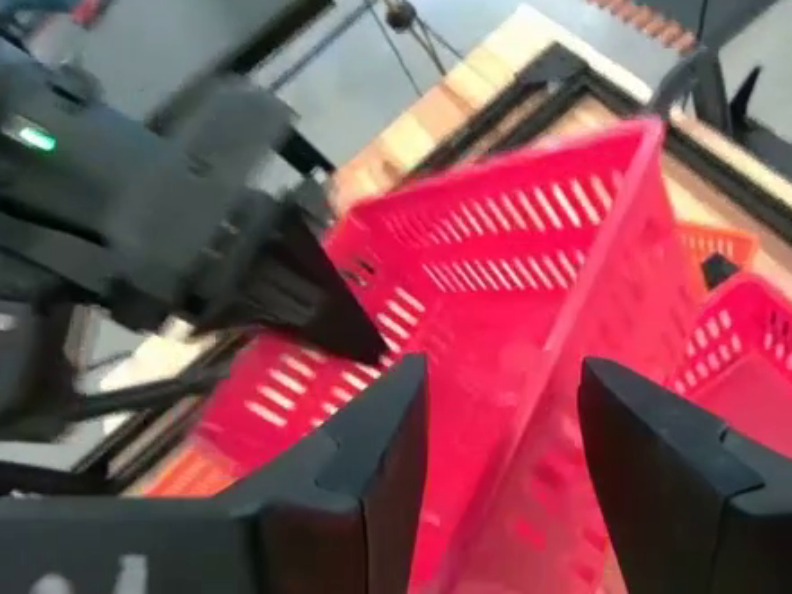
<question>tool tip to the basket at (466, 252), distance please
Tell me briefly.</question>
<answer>I'd put it at 13.2 cm.</answer>
